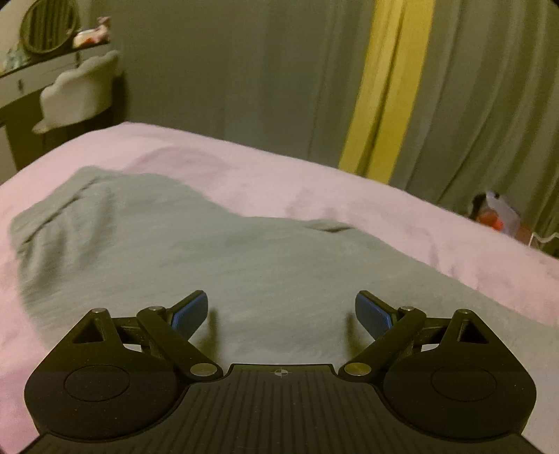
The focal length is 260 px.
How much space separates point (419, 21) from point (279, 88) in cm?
67.9

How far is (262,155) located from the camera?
1.514ft

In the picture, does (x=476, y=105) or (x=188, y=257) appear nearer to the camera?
(x=188, y=257)

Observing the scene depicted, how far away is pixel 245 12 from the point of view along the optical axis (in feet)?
2.78

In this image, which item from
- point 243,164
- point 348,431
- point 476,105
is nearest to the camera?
point 348,431

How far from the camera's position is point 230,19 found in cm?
88.0

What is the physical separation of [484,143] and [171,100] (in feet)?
5.04

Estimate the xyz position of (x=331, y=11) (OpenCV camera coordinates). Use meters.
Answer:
(0.195, -0.859, 0.772)

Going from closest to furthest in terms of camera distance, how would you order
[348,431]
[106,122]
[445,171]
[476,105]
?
[348,431], [476,105], [445,171], [106,122]

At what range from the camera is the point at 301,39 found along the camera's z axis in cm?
87.7

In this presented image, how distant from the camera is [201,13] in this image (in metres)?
0.88

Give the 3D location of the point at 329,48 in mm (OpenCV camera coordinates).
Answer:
(191, -720, 873)

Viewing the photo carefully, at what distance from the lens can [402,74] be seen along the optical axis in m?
0.85

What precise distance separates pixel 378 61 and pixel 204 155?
84.1 cm

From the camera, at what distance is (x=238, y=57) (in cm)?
98.0

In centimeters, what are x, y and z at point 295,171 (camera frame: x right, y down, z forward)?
(2.1, -9.1, 42.5)

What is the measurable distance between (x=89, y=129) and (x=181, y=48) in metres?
0.72

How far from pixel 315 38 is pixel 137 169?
0.90 meters

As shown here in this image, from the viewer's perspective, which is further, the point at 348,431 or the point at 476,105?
the point at 476,105

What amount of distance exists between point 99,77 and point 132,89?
0.25 m

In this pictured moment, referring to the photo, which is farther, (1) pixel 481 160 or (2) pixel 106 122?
(2) pixel 106 122

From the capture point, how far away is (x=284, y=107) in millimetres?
1073

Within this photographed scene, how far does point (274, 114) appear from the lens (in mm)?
1099
